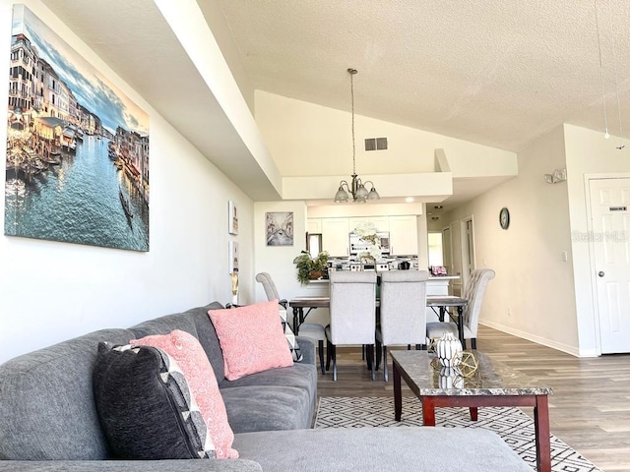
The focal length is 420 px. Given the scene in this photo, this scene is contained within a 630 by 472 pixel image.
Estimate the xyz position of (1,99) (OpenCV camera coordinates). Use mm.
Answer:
(-1024, -445, 1361)

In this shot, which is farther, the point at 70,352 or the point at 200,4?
the point at 200,4

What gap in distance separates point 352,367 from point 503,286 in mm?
3483

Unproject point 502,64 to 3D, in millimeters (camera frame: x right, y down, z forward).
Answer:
(1748, -1601, 3885)

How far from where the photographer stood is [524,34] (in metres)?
3.39

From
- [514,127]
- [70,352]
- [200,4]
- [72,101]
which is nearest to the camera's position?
[70,352]

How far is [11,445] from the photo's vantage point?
2.87 ft

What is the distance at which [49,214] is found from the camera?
1557mm

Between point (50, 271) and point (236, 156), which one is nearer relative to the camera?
point (50, 271)

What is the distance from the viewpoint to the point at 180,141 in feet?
10.1

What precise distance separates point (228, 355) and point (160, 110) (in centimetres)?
157

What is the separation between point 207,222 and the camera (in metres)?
3.76

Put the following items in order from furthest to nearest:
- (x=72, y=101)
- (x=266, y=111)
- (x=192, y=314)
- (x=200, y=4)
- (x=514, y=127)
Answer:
(x=266, y=111), (x=514, y=127), (x=200, y=4), (x=192, y=314), (x=72, y=101)

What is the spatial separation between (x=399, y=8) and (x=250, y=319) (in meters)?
2.73

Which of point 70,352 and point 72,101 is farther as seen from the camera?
point 72,101

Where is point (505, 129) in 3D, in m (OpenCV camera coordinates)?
(2.41, -1.35, 5.28)

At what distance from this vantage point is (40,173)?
1512 millimetres

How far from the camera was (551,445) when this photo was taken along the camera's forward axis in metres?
2.36

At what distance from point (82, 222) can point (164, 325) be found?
1.93ft

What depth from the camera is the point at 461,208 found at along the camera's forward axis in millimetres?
8773

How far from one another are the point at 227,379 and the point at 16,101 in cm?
169

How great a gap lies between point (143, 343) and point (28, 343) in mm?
466

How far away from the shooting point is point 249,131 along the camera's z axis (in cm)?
357
